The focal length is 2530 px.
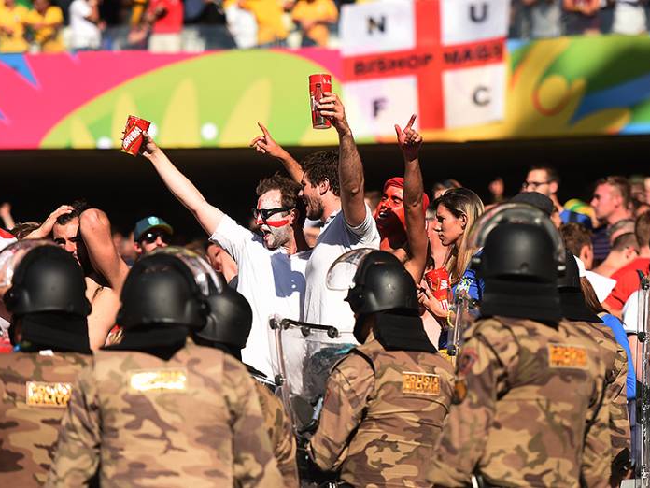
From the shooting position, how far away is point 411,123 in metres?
13.2

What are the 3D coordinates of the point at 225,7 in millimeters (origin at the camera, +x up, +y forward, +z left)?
(3059, 32827, 1290)

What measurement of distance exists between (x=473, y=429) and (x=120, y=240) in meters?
20.7

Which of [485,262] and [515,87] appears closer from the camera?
[485,262]

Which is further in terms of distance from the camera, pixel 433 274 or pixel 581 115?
pixel 581 115

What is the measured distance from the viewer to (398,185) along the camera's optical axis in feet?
50.0

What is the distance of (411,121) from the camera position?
43.1ft

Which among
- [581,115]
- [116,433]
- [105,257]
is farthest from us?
[581,115]

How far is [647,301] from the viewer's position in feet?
44.4

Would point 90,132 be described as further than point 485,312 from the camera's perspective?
Yes

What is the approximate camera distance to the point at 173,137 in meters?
31.6

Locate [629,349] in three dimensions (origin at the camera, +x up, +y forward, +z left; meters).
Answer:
(-0.60, 14.47, -1.75)

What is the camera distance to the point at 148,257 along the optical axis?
9.20 metres

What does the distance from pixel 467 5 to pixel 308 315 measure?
16.4 m

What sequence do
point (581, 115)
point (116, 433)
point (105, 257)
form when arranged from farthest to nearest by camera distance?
point (581, 115)
point (105, 257)
point (116, 433)

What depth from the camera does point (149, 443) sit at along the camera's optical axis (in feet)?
28.4

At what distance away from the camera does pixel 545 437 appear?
9.01 meters

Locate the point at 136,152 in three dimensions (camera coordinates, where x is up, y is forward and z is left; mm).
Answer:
(483, 13440, 999)

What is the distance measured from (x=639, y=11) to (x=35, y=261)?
21.4m

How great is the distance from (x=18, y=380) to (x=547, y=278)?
2068 millimetres

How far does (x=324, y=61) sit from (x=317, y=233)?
16.0m

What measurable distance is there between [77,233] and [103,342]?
240 centimetres

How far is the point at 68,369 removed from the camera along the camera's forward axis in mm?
9713
